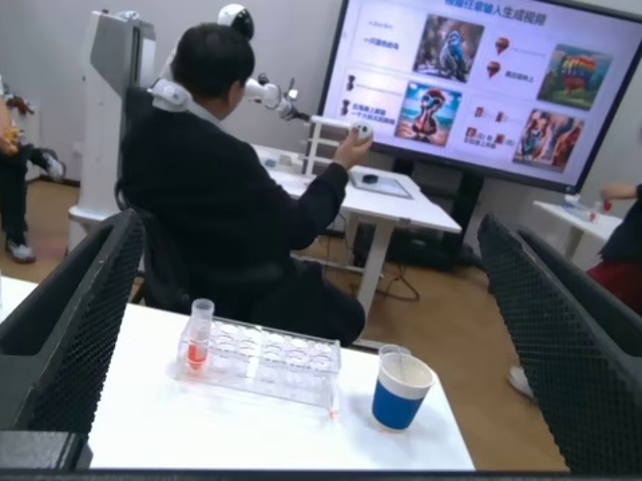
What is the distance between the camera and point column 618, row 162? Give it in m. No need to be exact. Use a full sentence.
Point column 618, row 162 sits 3.4 m from the camera.
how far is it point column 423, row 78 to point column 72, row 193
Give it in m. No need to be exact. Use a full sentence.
A straight line from point column 423, row 78 to point column 72, row 193 would be 2.8 m long.
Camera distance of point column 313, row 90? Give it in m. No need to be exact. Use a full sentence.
Along the camera's viewing axis, point column 313, row 90 is 3.2 m out.
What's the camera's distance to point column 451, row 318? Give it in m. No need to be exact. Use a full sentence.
In camera coordinates, point column 451, row 318 has a depth of 2.7 m.
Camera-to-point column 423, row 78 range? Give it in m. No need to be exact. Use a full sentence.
Seen from the camera, point column 423, row 78 lies at a depth of 2.9 m.
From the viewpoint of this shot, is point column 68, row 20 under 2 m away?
no
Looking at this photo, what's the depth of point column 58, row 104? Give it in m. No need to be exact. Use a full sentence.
Point column 58, row 104 is at a depth of 3.3 m.
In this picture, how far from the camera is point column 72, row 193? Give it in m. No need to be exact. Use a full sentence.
Judging by eye, point column 72, row 193 is 3.3 m from the camera.
